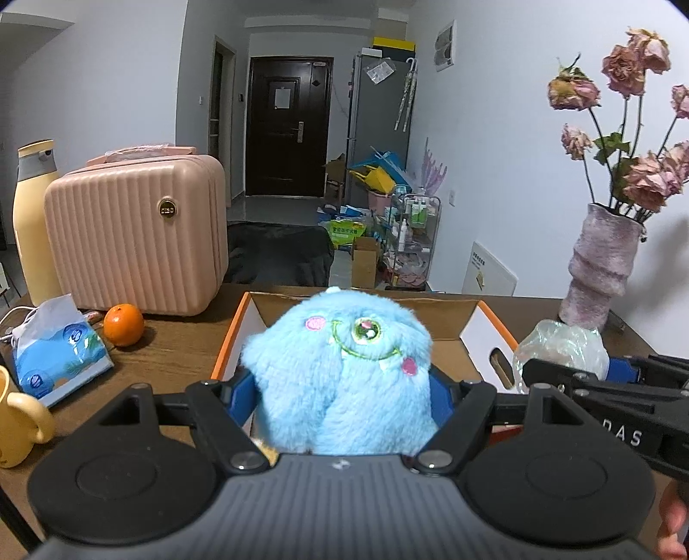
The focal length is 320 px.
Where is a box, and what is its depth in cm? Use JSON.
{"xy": [364, 247], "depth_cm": 220.5}
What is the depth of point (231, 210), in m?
3.918
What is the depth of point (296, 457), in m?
0.061
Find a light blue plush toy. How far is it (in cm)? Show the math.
Position in the image: (340, 368)
Edges: (252, 371), (428, 371)
Size in pixels = 428 - 252 = 176 px
Actual size ≈ 7.3 cm
Distance = focal length · actual size / size in pixels = 320 · 7.3 / 176 = 13.3 cm
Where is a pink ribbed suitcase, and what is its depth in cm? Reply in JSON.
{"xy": [137, 226], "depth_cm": 37.0}
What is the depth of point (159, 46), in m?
1.733
